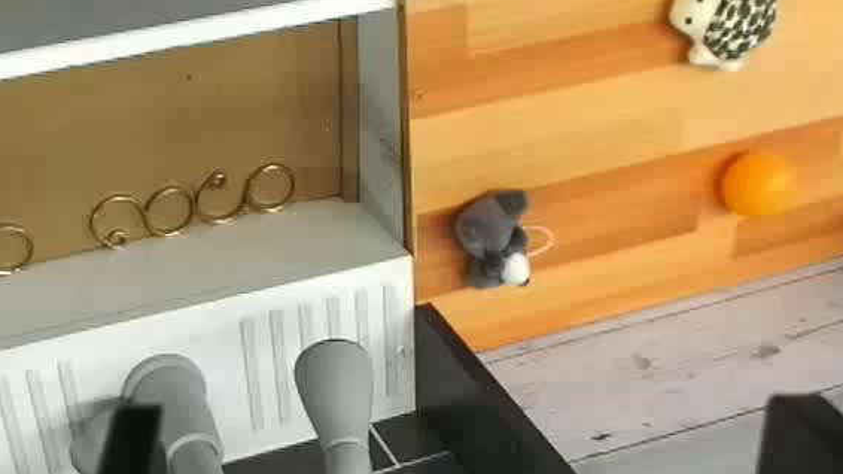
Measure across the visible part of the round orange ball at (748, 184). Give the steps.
Physical span ≈ 4.9 cm
Edges: (718, 188), (796, 178)
Span in the image = √((796 − 718)² + (188 − 178)²) = 79 px
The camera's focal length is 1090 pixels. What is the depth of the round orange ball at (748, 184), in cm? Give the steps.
Distance from the camera = focal length × physical span / span in the image = 1090 × 4.9 / 79 = 67.6 cm
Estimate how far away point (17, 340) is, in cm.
61.7
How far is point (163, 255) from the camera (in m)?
0.69
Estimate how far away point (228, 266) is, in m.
0.67
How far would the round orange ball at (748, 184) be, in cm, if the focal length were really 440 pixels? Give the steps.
Distance from the camera = focal length × physical span / span in the image = 440 × 4.9 / 79 = 27.3 cm
